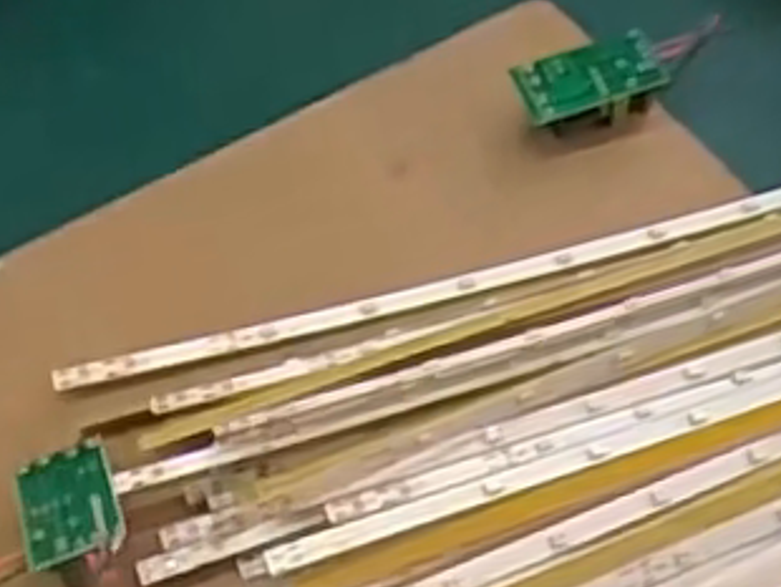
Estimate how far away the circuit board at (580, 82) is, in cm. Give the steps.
Edges: (521, 106), (665, 63)
Actual size ≈ 4.0 cm
Size in the image = sqrt((665 - 521)^2 + (106 - 63)^2) = 150 px
Focal length ≈ 1470 px
Distance = focal length * actual size / size in the image = 1470 * 4.0 / 150 = 39.2 cm
